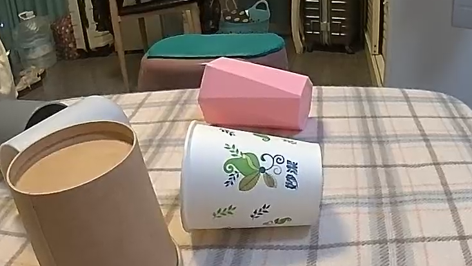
- Planning a pinch grasp on the printed paper cup at pixel (x=241, y=178): how wide is it? (in centimetres) Write numbers in words.
- six centimetres
- In terms of distance to the camera, which is greater: the pink block or the brown cup at pixel (x=90, y=213)?
- the pink block
- What length does the printed paper cup at pixel (x=241, y=178) have? (in centimetres) Write numbers in words.
- eight centimetres
- what is distance of the printed paper cup at pixel (x=241, y=178) to the camera
(in centimetres) Write numbers in words.
- twenty-three centimetres
